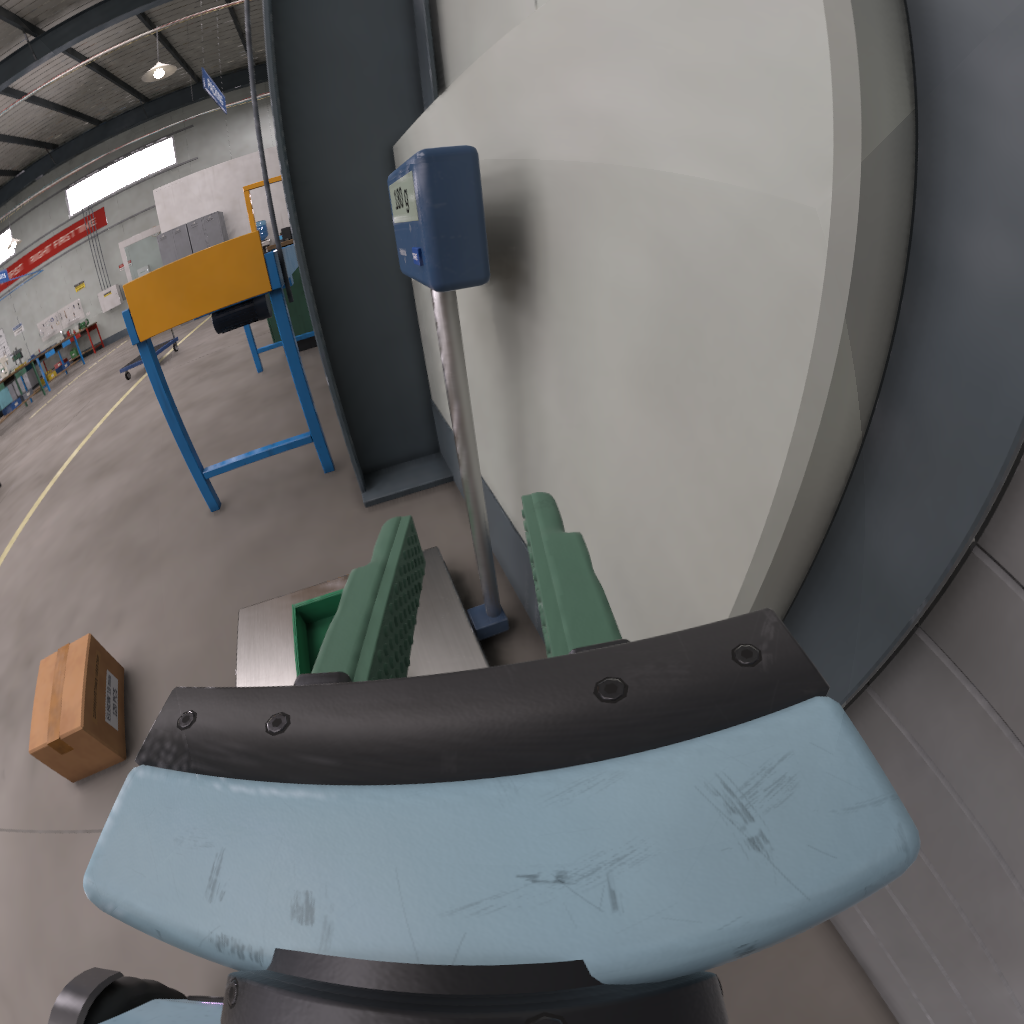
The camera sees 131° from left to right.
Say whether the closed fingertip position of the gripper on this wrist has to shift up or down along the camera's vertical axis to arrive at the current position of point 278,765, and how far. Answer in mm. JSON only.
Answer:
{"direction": "down", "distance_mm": 30}

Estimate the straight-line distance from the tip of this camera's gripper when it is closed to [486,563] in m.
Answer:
0.644

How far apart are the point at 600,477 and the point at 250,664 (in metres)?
0.800

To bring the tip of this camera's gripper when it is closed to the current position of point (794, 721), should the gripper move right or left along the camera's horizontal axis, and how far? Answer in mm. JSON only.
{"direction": "right", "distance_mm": 49}

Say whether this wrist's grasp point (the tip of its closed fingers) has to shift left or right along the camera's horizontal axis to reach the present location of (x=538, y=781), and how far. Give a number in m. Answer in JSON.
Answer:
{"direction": "right", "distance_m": 0.017}

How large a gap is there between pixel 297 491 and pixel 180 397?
6.977 ft

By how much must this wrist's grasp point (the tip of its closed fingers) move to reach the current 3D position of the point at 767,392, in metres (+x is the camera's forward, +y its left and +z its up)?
(0.069, -0.159, 0.074)

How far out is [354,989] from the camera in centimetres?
2.1

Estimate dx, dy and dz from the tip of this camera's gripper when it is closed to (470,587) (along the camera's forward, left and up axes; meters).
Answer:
(0.883, 0.083, -0.170)

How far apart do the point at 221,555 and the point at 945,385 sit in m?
1.548

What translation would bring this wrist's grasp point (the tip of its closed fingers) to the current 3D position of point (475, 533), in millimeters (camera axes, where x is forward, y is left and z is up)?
(593, 47, -30)

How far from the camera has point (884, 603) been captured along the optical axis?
241mm

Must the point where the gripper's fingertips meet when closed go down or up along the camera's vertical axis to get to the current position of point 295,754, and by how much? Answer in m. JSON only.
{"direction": "down", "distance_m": 0.028}

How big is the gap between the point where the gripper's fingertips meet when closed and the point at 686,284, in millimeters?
220

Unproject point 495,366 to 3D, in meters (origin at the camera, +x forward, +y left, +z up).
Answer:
(0.670, 0.026, 0.225)

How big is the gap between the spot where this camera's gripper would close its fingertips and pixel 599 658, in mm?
95

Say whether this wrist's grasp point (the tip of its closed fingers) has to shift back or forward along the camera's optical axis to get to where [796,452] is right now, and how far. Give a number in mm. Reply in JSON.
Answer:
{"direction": "forward", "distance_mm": 65}

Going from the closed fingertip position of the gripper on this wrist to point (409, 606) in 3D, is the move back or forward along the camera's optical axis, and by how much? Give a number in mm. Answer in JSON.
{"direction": "back", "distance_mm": 29}

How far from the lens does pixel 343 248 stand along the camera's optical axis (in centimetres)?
98.8

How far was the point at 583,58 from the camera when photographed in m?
0.217
